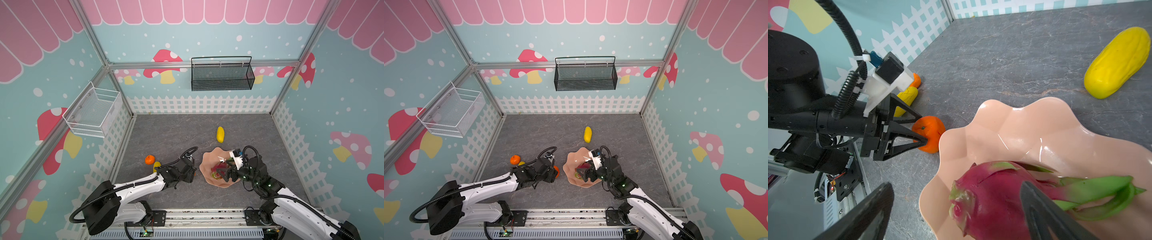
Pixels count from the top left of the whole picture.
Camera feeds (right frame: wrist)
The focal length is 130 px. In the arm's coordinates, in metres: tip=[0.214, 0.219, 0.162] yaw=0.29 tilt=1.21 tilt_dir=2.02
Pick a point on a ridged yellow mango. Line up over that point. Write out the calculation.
Ridged yellow mango: at (907, 97)
Going straight down, the gripper lands at: (978, 205)
Gap right in the picture ≈ -0.213 m
Gap up in the picture ≈ 0.294 m
Picture right, in the arm's axes = (cos(yaw), sin(yaw)) = (cos(0.29), sin(0.29)) = (0.958, 0.286)
Picture up, in the arm's axes = (-sin(yaw), cos(yaw)) = (-0.286, 0.958)
Move = gap right · picture right + gap up · picture up = -0.213 · (0.958, 0.286) + 0.294 · (-0.286, 0.958) = (-0.288, 0.221) m
Goal = tip + move = (0.214, 0.219) + (-0.288, 0.221) = (-0.074, 0.440) m
Length of the move = √((-0.288)² + 0.221²) = 0.363 m
Lined up to begin with (within 0.02 m)? 0.363 ≥ 0.02, so no
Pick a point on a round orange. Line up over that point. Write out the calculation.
Round orange: at (932, 133)
Going straight down, the gripper lands at: (978, 205)
Gap right in the picture ≈ -0.094 m
Gap up in the picture ≈ 0.129 m
Picture right, in the arm's axes = (cos(yaw), sin(yaw)) = (cos(0.29), sin(0.29)) = (0.958, 0.286)
Picture up, in the arm's axes = (-sin(yaw), cos(yaw)) = (-0.286, 0.958)
Move = gap right · picture right + gap up · picture up = -0.094 · (0.958, 0.286) + 0.129 · (-0.286, 0.958) = (-0.127, 0.097) m
Goal = tip + move = (0.214, 0.219) + (-0.127, 0.097) = (0.087, 0.316) m
Length of the move = √((-0.127)² + 0.097²) = 0.160 m
Lined up to begin with (within 0.02 m)? 0.160 ≥ 0.02, so no
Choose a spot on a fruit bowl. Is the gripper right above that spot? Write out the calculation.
Fruit bowl: at (1023, 116)
Going straight down, the gripper lands at: (978, 205)
Gap right in the picture ≈ 0.078 m
Gap up in the picture ≈ 0.120 m
Picture right, in the arm's axes = (cos(yaw), sin(yaw)) = (cos(0.29), sin(0.29)) = (0.958, 0.286)
Picture up, in the arm's axes = (-sin(yaw), cos(yaw)) = (-0.286, 0.958)
Move = gap right · picture right + gap up · picture up = 0.078 · (0.958, 0.286) + 0.120 · (-0.286, 0.958) = (0.040, 0.137) m
Goal = tip + move = (0.214, 0.219) + (0.040, 0.137) = (0.254, 0.356) m
Length of the move = √(0.040² + 0.137²) = 0.143 m
Lined up (within 0.02 m)? 0.143 ≥ 0.02, so no
